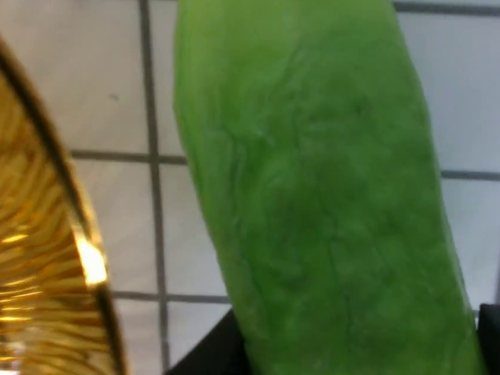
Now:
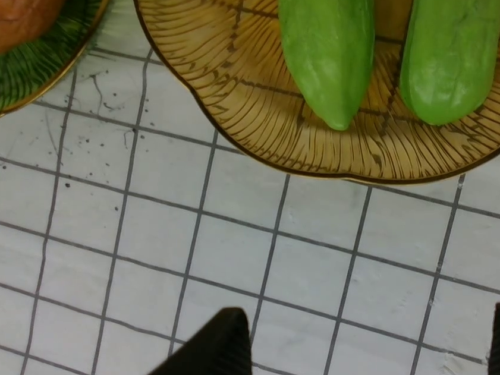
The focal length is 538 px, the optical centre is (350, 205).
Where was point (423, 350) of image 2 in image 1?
out of view
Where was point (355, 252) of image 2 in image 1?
out of view
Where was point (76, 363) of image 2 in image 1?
out of view
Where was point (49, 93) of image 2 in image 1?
out of view
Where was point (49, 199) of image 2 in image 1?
out of view
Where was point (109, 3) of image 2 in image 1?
out of view
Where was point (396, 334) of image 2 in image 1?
out of view
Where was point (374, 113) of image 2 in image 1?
out of view
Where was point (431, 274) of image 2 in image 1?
out of view
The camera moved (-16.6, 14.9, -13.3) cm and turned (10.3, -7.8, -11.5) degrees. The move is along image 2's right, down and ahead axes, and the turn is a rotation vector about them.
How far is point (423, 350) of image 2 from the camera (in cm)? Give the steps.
In image 1: out of view, so can't triangulate
Estimated depth ~ 30.5 cm
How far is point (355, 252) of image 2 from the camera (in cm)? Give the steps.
In image 1: out of view, so can't triangulate
Estimated depth ~ 30.8 cm
